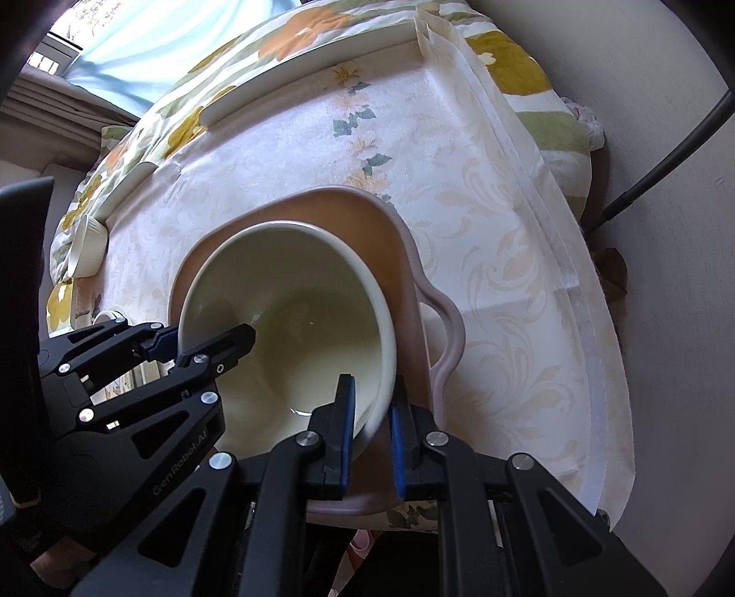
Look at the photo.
Tell me the distance between the camera and the point at (x=335, y=71). Measure in m.
It's roughly 0.190 m from the lens.

The point at (x=287, y=464) further away than the point at (x=355, y=83)?
no

Need depth of the point at (x=532, y=462) from the camera. Measure in m.
0.061 m.

Say whether the point at (x=528, y=402) is located less than 0.07 m from the camera that shot this.
no

Which of the point at (x=274, y=216) and the point at (x=336, y=484) is the camera farther from?
That would be the point at (x=274, y=216).

What's the distance between the point at (x=274, y=216) and the point at (x=532, y=462)? Measure in m.
Around 0.140 m, point to point.

I want to know how far the point at (x=336, y=484) is from the point at (x=355, y=83). Measure in m.
Somewhere around 0.275 m.

